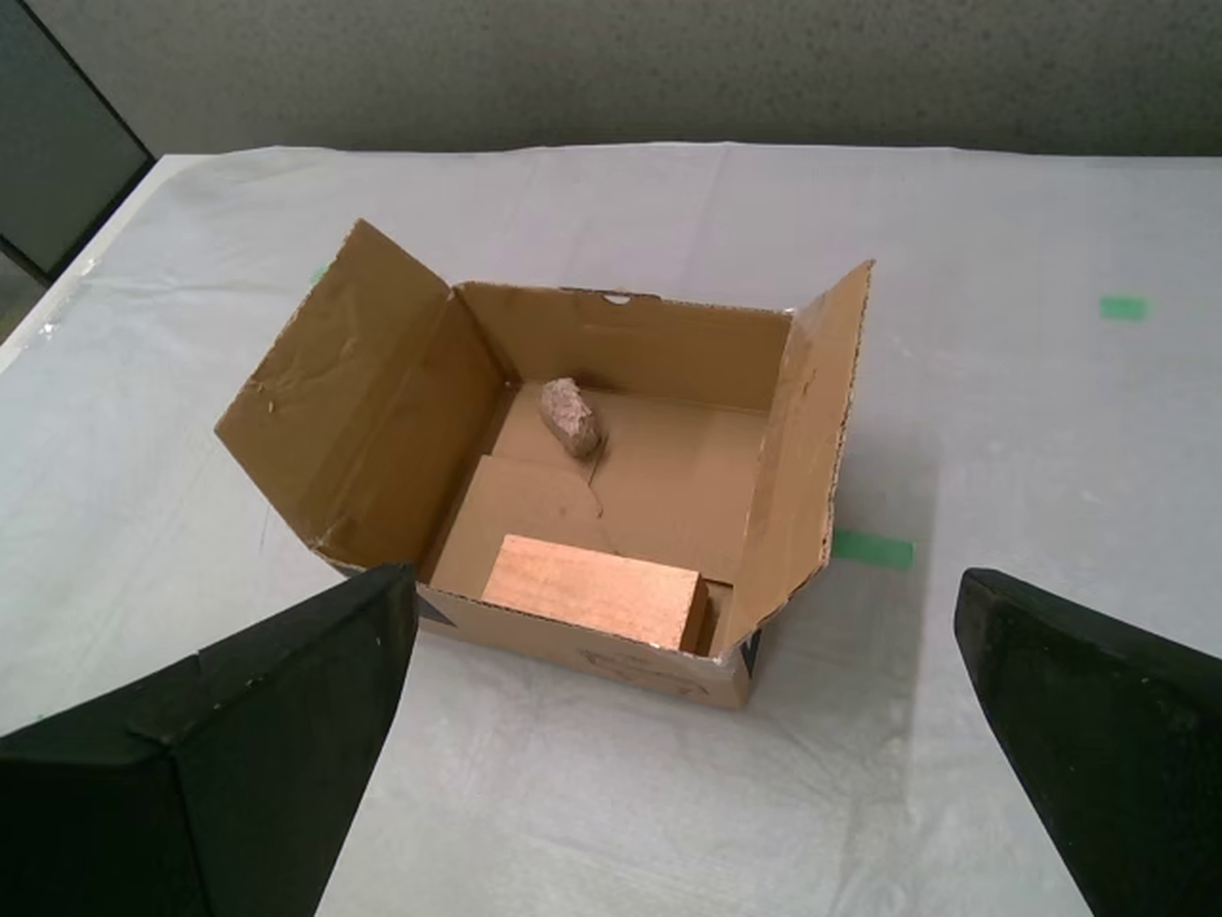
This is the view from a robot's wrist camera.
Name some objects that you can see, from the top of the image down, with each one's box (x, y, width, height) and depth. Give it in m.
1. open cardboard box: [218, 222, 653, 485]; 0.449 m
2. green tape piece: [1100, 296, 48, 25]; 0.479 m
3. brown rock: [540, 378, 61, 80]; 0.482 m
4. green tape piece: [832, 529, 83, 40]; 0.433 m
5. wooden block: [483, 535, 225, 116]; 0.401 m

